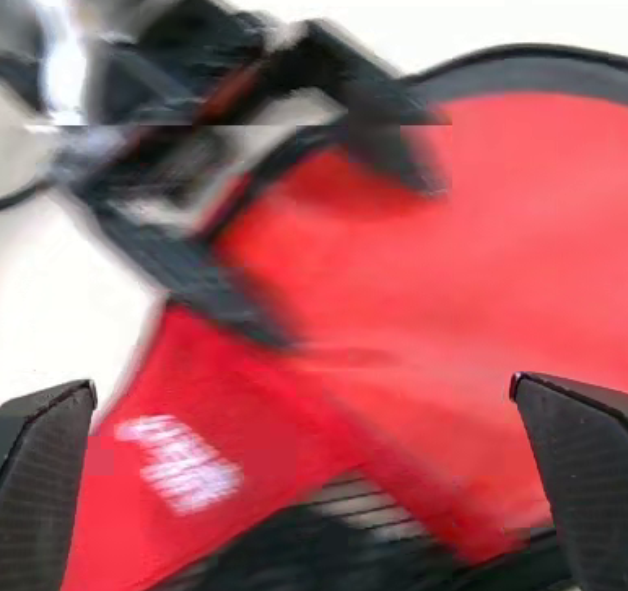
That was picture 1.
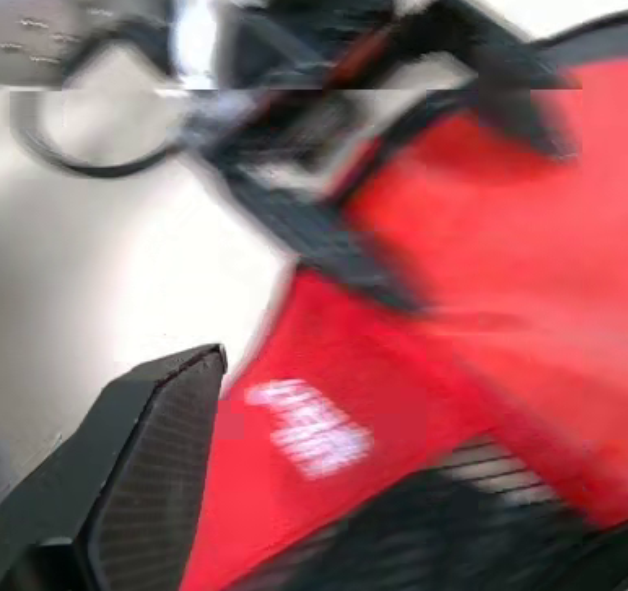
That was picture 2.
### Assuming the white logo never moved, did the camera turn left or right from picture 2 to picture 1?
right

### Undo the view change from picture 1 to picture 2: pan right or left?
right

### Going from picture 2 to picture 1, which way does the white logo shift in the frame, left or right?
left

